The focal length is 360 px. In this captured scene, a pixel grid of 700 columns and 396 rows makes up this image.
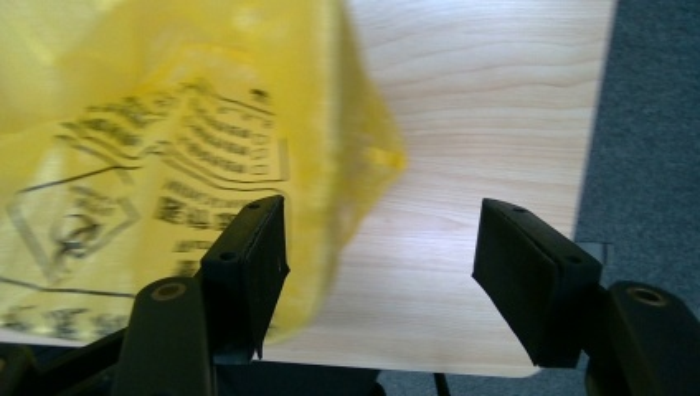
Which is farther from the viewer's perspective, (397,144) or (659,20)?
(659,20)

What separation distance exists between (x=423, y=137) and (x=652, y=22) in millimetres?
916

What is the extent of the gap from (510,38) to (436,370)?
0.269m

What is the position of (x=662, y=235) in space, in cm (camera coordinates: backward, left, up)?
(-92.1, -81.1, -9.6)

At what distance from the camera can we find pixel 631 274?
948 millimetres

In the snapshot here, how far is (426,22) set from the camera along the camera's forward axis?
249 mm

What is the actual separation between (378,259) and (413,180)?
69 millimetres

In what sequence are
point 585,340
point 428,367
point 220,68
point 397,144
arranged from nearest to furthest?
point 585,340 → point 220,68 → point 397,144 → point 428,367

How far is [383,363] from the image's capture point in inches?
12.09

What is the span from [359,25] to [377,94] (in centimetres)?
4.9

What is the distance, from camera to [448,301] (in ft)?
0.959

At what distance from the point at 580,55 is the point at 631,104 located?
804 mm

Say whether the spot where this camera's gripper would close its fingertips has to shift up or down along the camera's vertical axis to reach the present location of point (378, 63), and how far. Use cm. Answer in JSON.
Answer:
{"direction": "up", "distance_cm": 10.3}

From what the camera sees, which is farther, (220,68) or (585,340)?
(220,68)

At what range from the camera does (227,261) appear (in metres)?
0.070

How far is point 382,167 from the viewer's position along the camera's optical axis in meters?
0.270

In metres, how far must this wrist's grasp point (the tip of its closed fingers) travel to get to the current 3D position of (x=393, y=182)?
0.164

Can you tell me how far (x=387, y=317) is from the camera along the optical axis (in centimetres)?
29.8

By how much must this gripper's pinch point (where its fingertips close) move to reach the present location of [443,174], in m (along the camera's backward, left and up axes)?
(-0.159, -0.062, 0.025)

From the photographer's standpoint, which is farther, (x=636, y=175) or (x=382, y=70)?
(x=636, y=175)

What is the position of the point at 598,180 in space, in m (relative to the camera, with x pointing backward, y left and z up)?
(-0.896, -0.627, 0.043)

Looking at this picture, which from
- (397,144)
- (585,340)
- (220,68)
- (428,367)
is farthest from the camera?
(428,367)

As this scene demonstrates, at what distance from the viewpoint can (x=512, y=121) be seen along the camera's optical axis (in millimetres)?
261

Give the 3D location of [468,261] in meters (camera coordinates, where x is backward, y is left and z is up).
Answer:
(-0.285, -0.094, -0.051)

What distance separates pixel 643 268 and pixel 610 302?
1.157 metres

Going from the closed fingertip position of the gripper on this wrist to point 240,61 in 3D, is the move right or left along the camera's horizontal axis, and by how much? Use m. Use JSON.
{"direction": "left", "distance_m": 0.080}

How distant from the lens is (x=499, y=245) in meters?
0.092
